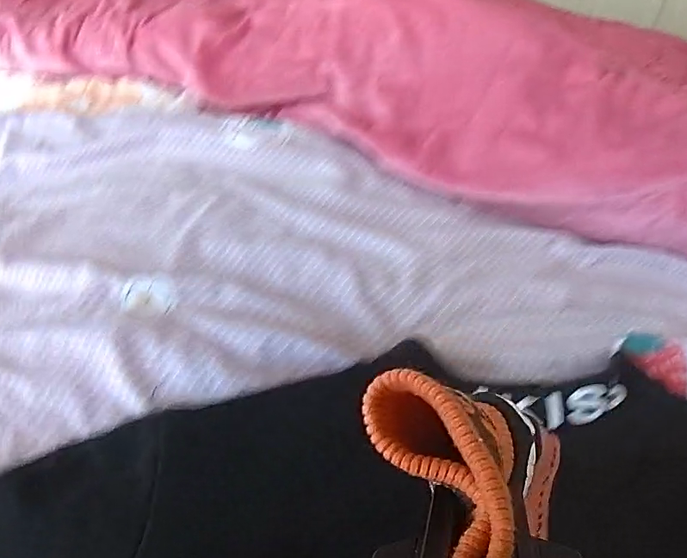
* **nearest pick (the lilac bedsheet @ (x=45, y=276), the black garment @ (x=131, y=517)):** black garment
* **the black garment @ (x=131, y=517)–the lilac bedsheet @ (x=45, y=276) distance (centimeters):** 17.1
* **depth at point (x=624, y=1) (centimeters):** 208.1
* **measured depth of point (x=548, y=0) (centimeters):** 216.3
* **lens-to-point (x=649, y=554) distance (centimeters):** 19.1
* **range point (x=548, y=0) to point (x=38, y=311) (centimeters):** 256.9
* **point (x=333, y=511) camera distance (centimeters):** 20.4
